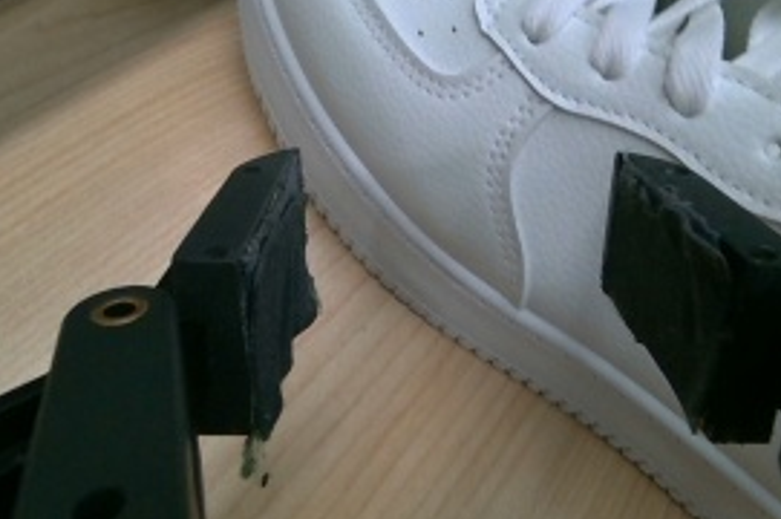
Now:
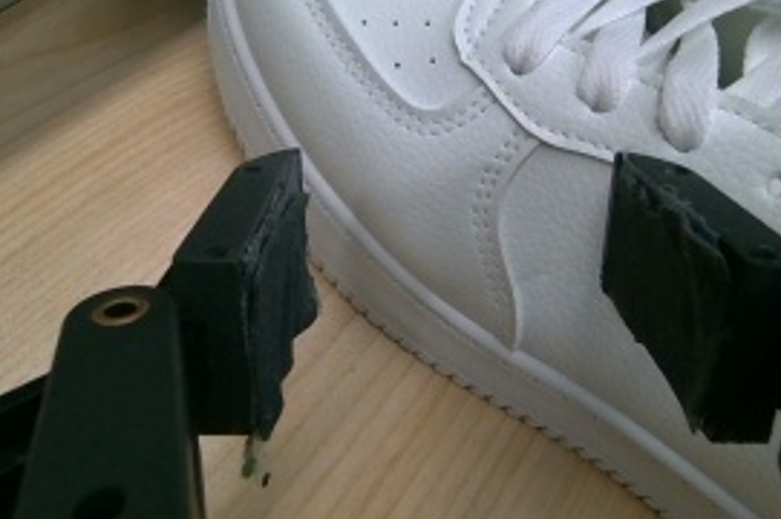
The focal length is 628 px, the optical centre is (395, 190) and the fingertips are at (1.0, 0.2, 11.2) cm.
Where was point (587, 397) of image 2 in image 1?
[588, 355]
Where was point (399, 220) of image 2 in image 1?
[415, 179]
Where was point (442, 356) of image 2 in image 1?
[450, 317]
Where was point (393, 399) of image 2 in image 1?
[401, 358]
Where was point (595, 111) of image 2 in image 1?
[605, 78]
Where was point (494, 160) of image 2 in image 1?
[508, 123]
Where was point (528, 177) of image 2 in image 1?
[541, 140]
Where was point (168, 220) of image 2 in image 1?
[194, 179]
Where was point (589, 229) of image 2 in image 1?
[596, 190]
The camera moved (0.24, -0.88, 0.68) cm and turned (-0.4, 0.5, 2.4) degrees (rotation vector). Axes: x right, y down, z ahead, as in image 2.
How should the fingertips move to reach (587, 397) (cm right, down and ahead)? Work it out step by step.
In image 1: (588, 355)
Lens distortion: small
Without the rotation = (588, 355) rotated by (0.4, -0.5, -2.4) degrees = (588, 342)
Shift in y = 342 - 397 = -55 px
Pixels from centre = 342 - 190 = 152 px
Depth = (focal length × move down - pixels from centre × move ahead) / shift = (628 × (-0.88) - 152 × 0.68) / (-55) = (-552.64 - 103.36) / (-55) = -656 / (-55) = 11.9 cm
Right of the camera = (x - centre x) × depth / focal length = (587 - 395) × 11.9 / 628 = 3.6 cm
Down from the camera = (y - centre y) × depth / focal length = (397 - 190) × 11.9 / 628 = 3.9 cm
From the fingertips = (right, down, depth) - fingertips = (3.6, 3.9, 11.9) - (1.0, 0.2, 11.2) = (2.6, 3.7, 0.7) cm
Would the fingertips close on that exact spot? no
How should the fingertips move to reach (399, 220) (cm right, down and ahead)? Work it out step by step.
In image 1: (415, 179)
Lens distortion: small
Without the rotation = (415, 179) rotated by (0.4, -0.5, -2.4) degrees = (409, 174)
Shift in y = 174 - 220 = -46 px
Pixels from centre = 174 - 190 = -16 px
Depth = (focal length × move down - pixels from centre × move ahead) / shift = (628 × (-0.88) - (-16) × 0.68) / (-46) = (-552.64 - (-10.88)) / (-46) = -541.76 / (-46) = 11.8 cm
Right of the camera = (x - centre x) × depth / focal length = (399 - 395) × 11.8 / 628 = 0.1 cm
Down from the camera = (y - centre y) × depth / focal length = (220 - 190) × 11.8 / 628 = 0.6 cm
From the fingertips = (right, down, depth) - fingertips = (0.1, 0.6, 11.8) - (1.0, 0.2, 11.2) = (-0.9, 0.4, 0.6) cm
Would the fingertips close on that exact spot? maybe
